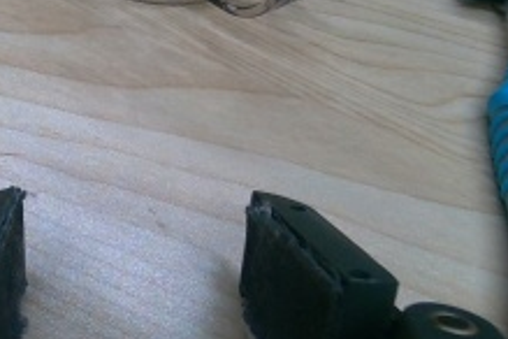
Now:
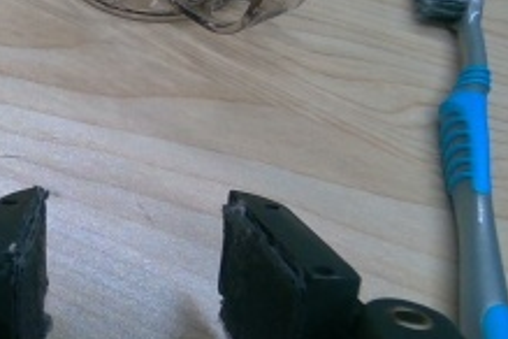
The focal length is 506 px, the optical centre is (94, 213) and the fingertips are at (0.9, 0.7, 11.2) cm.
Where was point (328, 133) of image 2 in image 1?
[362, 128]
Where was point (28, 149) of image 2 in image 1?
[27, 147]
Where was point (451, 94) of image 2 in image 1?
[502, 84]
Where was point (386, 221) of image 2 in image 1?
[430, 228]
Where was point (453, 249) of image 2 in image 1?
out of view
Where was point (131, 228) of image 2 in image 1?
[141, 235]
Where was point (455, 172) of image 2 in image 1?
out of view
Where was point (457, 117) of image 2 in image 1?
out of view
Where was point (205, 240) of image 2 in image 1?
[225, 244]
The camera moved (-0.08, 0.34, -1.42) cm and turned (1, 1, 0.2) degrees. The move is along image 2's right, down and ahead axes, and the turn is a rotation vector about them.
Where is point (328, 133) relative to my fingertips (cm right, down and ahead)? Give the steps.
Match in image 1: (362, 128)
Lens distortion: small
With the camera's turn undone = (362, 128) rotated by (-1, -1, -0.2) degrees = (350, 137)
Shift in x = 350 - 328 = 22 px
Pixels from centre = 350 - 94 = 256 px
Depth = (focal length * move right - pixels from centre * move ahead) / shift = (506 * (-0.08) - 256 * (-1.42)) / 22 = (-40.48 - (-363.52)) / 22 = 323.04 / 22 = 14.7 cm
Right of the camera = (x - centre x) * depth / focal length = (328 - 94) * 14.7 / 506 = 6.8 cm
Down from the camera = (y - centre y) * depth / focal length = (133 - 213) * 14.7 / 506 = -2.3 cm
From the fingertips = (right, down, depth) - fingertips = (6.8, -2.3, 14.7) - (0.9, 0.7, 11.2) = (5.9, -3.0, 3.5) cm
Would the fingertips close on that exact spot? no
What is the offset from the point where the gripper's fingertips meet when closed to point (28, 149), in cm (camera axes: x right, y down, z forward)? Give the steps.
Match in image 1: (27, 147)
Lens distortion: small
With the camera's turn undone = (27, 147) rotated by (-1, -1, -0.2) degrees = (18, 156)
Shift in x = 18 - 28 = -10 px
Pixels from centre = 18 - 94 = -76 px
Depth = (focal length * move right - pixels from centre * move ahead) / shift = (506 * (-0.08) - (-76) * (-1.42)) / (-10) = (-40.48 - 107.92) / (-10) = -148.4 / (-10) = 14.8 cm
Right of the camera = (x - centre x) * depth / focal length = (28 - 94) * 14.8 / 506 = -1.9 cm
Down from the camera = (y - centre y) * depth / focal length = (149 - 213) * 14.8 / 506 = -1.9 cm
From the fingertips = (right, down, depth) - fingertips = (-1.9, -1.9, 14.8) - (0.9, 0.7, 11.2) = (-2.8, -2.6, 3.6) cm
Would the fingertips close on that exact spot? no
